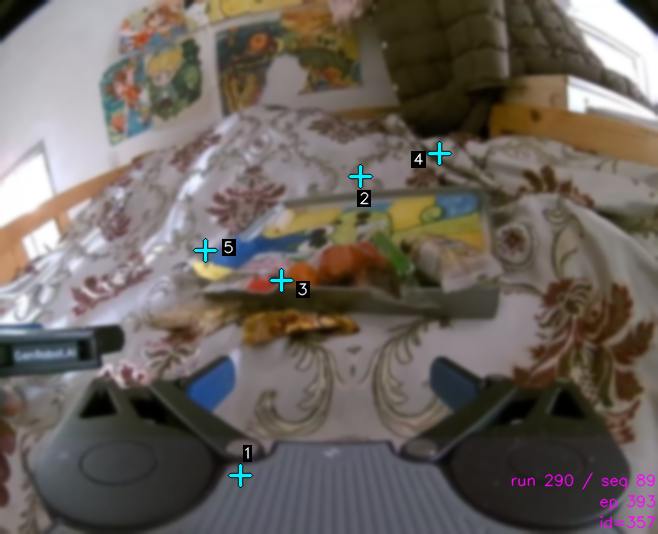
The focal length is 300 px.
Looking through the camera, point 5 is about 500 mm away.
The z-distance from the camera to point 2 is 582 mm.
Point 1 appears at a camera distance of 46 mm.
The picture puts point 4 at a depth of 563 mm.
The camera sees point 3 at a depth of 313 mm.
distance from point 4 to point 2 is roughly 175 mm
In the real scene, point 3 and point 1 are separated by 273 mm, point to point.
